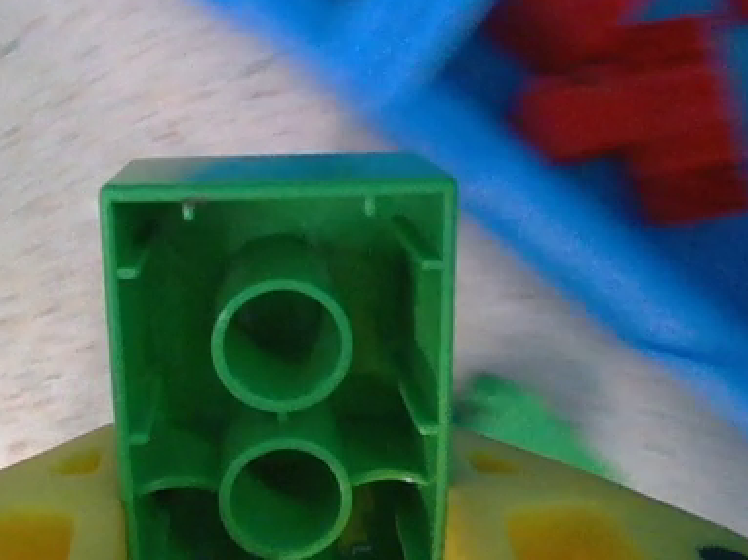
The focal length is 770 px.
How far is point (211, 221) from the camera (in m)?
0.082
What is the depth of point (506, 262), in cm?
24.8
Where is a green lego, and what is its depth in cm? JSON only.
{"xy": [280, 285], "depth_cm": 7.0}
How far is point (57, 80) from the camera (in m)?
0.257
